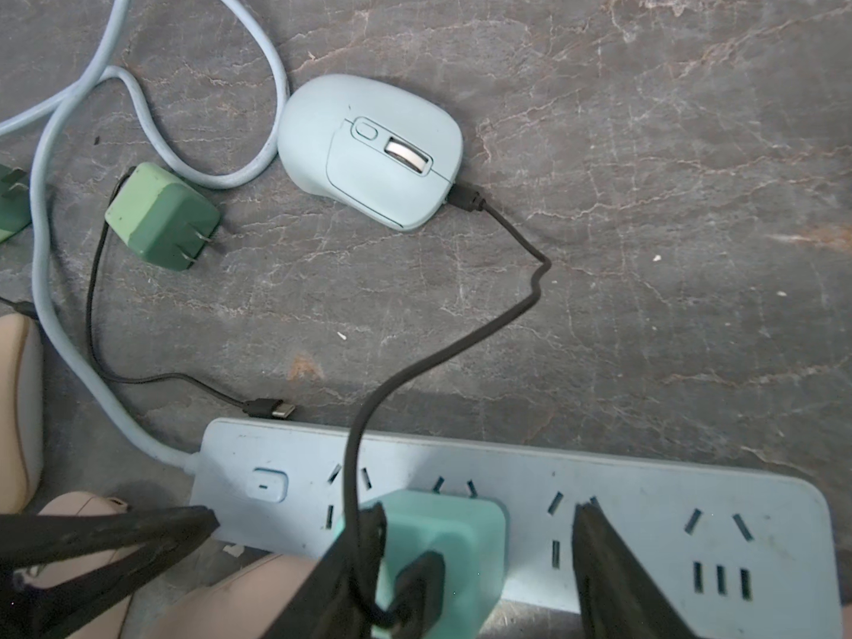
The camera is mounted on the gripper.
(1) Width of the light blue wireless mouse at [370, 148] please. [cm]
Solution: approximately 5.6 cm
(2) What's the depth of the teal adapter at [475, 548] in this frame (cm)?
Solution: approximately 9.7 cm
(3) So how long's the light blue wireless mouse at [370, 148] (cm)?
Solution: approximately 9.2 cm
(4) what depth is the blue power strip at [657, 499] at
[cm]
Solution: approximately 12.7 cm
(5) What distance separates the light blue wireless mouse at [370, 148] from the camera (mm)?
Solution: approximately 178 mm
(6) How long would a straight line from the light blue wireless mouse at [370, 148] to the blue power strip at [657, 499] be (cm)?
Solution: approximately 16.9 cm
